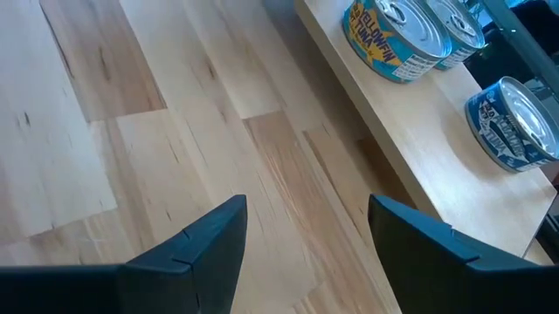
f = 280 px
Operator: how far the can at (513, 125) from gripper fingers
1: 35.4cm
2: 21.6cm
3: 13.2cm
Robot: 2
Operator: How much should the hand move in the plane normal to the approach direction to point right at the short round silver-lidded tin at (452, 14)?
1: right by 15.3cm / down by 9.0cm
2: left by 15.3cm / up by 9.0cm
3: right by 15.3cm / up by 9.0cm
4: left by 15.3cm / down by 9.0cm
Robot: 3
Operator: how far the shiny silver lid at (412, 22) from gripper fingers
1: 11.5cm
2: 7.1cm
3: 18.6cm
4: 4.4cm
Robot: 3
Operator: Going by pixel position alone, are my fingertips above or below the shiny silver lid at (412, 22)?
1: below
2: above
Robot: 1
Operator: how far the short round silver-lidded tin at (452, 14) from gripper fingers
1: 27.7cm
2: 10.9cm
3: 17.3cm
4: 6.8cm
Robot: 1
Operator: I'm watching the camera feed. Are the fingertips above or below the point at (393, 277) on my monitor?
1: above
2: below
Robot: 1
